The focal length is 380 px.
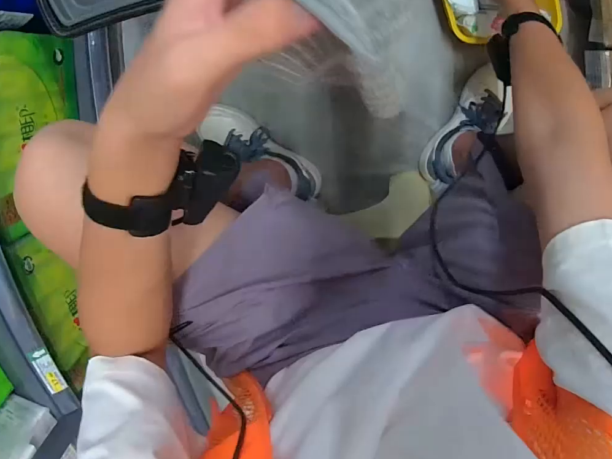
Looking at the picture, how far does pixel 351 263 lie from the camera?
1.488 ft

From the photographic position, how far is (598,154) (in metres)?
0.23

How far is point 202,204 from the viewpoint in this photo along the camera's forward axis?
0.931 feet

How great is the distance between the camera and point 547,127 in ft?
0.87

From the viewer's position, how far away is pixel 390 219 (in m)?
0.62

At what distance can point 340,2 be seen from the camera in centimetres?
11.4

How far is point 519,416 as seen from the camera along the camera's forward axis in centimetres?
21.4

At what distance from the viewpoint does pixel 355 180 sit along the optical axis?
2.426 feet

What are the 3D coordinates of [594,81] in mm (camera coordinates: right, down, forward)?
(512, -255, 488)

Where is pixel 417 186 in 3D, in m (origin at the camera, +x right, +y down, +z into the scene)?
(0.212, -0.081, 0.694)

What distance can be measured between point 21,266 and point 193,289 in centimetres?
41.9

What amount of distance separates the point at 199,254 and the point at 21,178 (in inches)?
8.08

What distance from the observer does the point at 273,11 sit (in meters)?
0.12

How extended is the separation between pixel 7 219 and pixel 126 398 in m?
0.46

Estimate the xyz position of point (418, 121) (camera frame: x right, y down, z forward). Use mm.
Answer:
(220, -211, 695)
